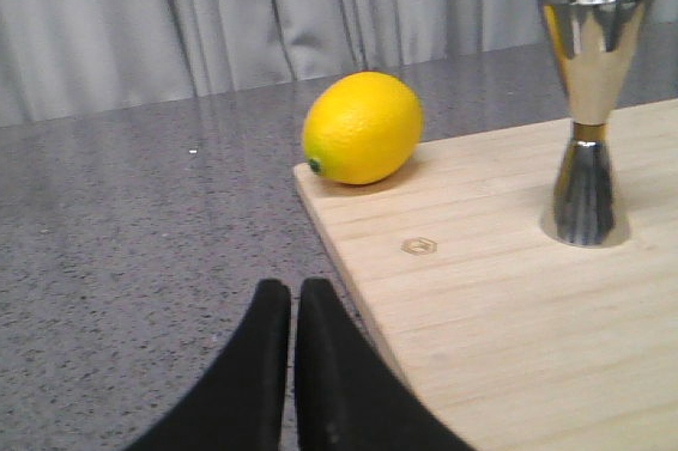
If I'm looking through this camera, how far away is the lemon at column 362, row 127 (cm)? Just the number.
34.1
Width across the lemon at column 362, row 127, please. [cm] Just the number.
7.6
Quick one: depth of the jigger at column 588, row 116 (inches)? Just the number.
10.7
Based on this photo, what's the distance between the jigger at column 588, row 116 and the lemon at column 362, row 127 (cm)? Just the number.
11.8
